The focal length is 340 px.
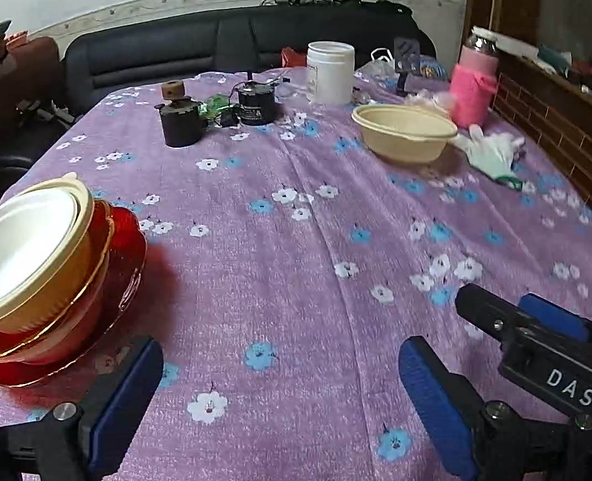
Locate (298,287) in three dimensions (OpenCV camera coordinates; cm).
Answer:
(0.2, 3.9, 28.0)

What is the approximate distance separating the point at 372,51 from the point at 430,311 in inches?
59.24

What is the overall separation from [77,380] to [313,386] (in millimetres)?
176

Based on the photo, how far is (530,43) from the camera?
3.602ft

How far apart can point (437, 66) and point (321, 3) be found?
699 mm

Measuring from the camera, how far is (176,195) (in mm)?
373

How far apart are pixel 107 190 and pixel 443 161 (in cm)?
45.6

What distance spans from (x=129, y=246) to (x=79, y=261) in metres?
0.068

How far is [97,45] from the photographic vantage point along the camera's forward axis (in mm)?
1237

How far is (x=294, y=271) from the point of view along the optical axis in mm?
293

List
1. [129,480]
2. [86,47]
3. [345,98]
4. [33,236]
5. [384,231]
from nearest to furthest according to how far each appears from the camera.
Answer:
1. [129,480]
2. [33,236]
3. [384,231]
4. [345,98]
5. [86,47]

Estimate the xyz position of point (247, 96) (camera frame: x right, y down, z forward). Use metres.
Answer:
(-0.072, -0.222, 0.486)

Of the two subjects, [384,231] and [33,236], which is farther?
[384,231]

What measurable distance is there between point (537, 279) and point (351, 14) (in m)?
1.531

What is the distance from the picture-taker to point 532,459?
0.056 meters

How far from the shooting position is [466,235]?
1.086 feet

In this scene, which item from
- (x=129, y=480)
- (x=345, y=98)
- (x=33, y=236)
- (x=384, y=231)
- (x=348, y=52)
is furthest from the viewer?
(x=345, y=98)

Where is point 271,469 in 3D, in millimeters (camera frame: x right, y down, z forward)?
(-13, 138, 171)

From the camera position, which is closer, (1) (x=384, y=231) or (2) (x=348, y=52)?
(1) (x=384, y=231)

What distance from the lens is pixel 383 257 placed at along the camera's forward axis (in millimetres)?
308

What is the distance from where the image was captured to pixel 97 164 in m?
0.429

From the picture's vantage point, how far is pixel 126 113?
0.569 meters

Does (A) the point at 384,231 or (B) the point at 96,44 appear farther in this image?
(B) the point at 96,44
